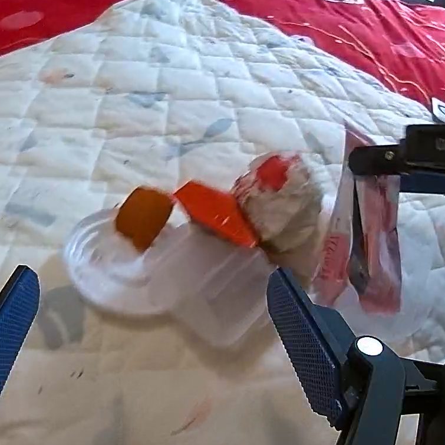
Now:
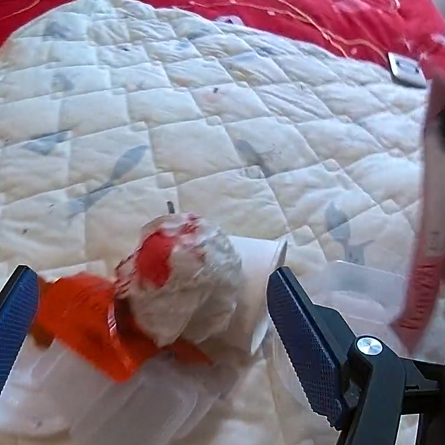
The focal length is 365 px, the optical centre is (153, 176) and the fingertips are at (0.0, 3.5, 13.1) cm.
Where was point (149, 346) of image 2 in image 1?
[254, 240]
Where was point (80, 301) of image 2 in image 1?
[196, 204]
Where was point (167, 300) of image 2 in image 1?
[279, 202]
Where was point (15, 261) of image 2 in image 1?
[115, 184]
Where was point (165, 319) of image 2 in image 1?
[274, 216]
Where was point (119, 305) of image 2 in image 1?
[238, 205]
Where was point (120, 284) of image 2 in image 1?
[242, 189]
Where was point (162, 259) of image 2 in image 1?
[281, 172]
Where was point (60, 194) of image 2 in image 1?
[158, 140]
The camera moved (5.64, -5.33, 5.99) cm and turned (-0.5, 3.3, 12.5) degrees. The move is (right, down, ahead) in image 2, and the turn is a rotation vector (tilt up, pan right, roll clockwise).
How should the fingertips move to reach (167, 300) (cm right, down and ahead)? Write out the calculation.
In image 1: (279, 202)
Lens distortion: small
With the camera's turn undone = (279, 202) rotated by (0.5, -3.3, -12.5) degrees = (258, 173)
Shift in y = 173 − 300 = -127 px
Pixels from centre = 173 − 176 = -3 px
Depth = (focal length × move down − pixels from centre × move ahead) / shift = (365 × (-5.33) − (-3) × 5.99) / (-127) = (-1945.45 − (-17.97)) / (-127) = -1927.48 / (-127) = 15.2 cm
Right of the camera ≈ 0.6 cm
Down from the camera ≈ 5.4 cm
From the fingertips = (right, down, depth) − fingertips = (0.6, 5.4, 15.2) − (0.0, 3.5, 13.1) = (0.6, 1.9, 2.1) cm
Between the fingers? no
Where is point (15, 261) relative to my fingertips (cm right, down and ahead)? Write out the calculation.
In image 1: (115, 184)
Lens distortion: too large to triangulate
Depth ≈ 26.2 cm
Right of the camera ≈ -10.7 cm
Down from the camera ≈ 6.6 cm
From the fingertips = (right, down, depth) − fingertips = (-10.7, 6.6, 26.2) − (0.0, 3.5, 13.1) = (-10.7, 3.1, 13.1) cm
Between the fingers? no
